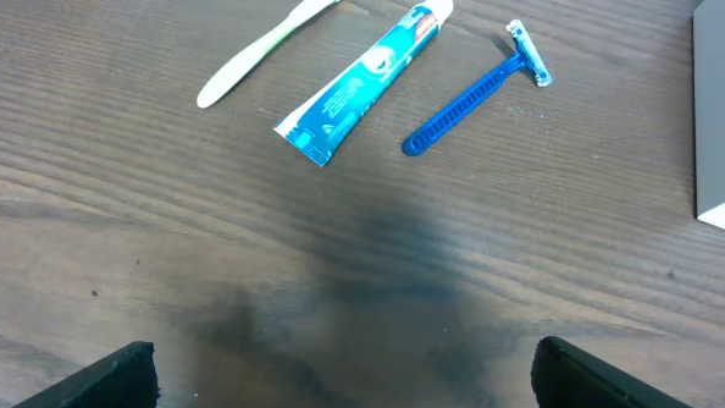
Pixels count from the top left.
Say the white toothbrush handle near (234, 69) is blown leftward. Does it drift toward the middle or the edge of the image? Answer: the edge
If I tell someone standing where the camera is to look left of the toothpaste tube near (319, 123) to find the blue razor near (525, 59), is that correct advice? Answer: no
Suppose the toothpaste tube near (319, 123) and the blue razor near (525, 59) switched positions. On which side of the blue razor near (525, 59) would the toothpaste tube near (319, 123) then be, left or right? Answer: right
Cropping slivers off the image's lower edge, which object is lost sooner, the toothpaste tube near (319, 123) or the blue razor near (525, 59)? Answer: the toothpaste tube
